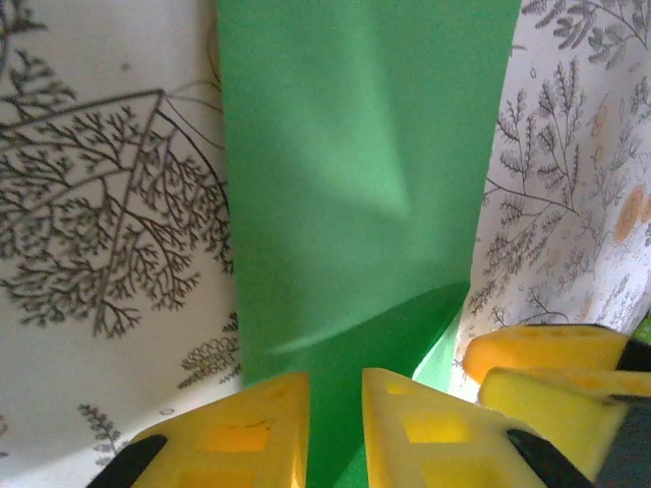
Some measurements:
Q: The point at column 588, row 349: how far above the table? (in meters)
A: approximately 0.037 meters
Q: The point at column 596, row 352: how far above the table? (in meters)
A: approximately 0.039 meters
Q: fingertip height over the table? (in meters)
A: approximately 0.021 meters
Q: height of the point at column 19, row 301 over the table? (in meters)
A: approximately 0.000 meters
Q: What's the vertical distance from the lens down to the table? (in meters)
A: approximately 0.077 meters
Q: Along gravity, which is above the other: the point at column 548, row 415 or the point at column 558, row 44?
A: the point at column 548, row 415
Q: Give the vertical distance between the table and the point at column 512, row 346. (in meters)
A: approximately 0.017 meters
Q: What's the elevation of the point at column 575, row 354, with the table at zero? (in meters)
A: approximately 0.035 meters
